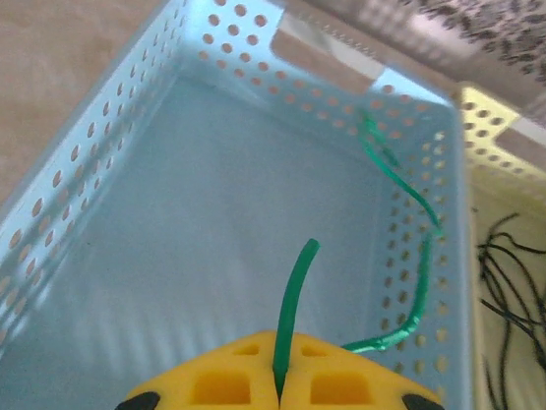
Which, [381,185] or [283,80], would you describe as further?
[381,185]

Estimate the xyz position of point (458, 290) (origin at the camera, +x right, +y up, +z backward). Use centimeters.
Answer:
(9.9, -4.6, -20.3)

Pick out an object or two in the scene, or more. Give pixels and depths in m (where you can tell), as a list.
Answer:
- single green strand [293, 297]
- blue basket [87, 169]: 0.193 m

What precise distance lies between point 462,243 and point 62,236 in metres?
0.215

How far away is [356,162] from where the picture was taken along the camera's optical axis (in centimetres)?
33.0

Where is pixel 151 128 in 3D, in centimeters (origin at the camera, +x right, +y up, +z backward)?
(-8.4, 5.3, -27.1)

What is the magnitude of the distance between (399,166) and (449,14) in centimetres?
23.6

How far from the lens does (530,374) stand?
0.975ft

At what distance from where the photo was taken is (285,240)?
0.270m

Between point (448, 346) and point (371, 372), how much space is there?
146 millimetres

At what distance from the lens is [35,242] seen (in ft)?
0.546

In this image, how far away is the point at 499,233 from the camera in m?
0.359

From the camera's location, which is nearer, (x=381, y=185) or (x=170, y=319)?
(x=170, y=319)

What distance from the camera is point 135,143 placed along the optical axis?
257 millimetres

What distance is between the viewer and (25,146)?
23.4 centimetres

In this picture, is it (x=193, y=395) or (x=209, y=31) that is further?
(x=209, y=31)

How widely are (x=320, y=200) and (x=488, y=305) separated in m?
0.155

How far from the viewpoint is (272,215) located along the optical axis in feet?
0.901
